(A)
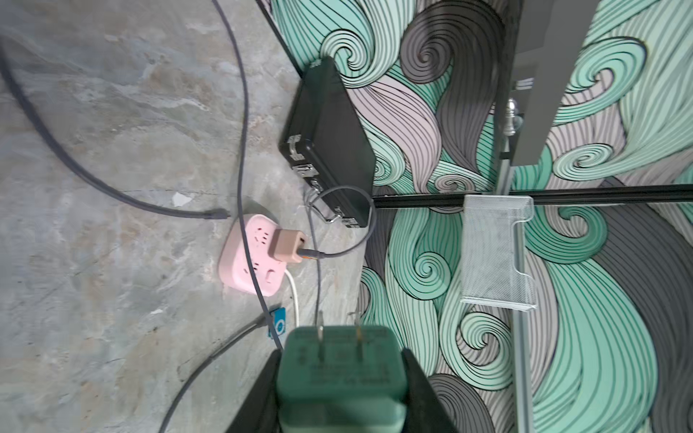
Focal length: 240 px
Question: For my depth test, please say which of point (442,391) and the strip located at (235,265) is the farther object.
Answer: Point (442,391), by depth.

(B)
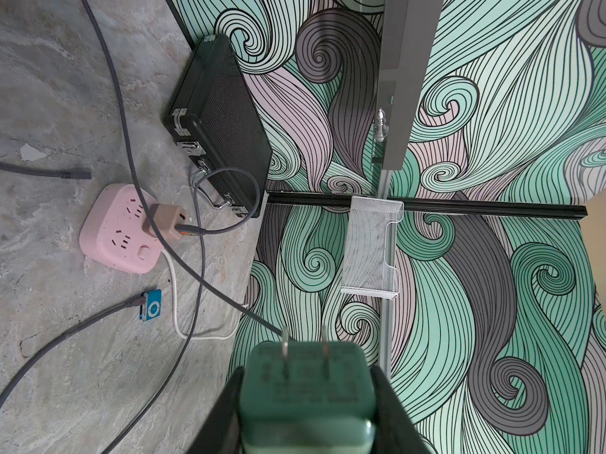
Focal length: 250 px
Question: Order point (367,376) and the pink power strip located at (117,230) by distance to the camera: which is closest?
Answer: Point (367,376) sits closer.

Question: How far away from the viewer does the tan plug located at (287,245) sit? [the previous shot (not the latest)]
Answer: Depth: 33.8 cm.

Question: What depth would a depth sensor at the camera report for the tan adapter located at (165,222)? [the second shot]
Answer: Maybe 34.4 cm.

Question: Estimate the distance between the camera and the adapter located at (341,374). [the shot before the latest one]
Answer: I'd estimate 7.2 cm.

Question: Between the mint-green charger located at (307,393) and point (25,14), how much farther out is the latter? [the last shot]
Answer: Estimated 17.8 cm.

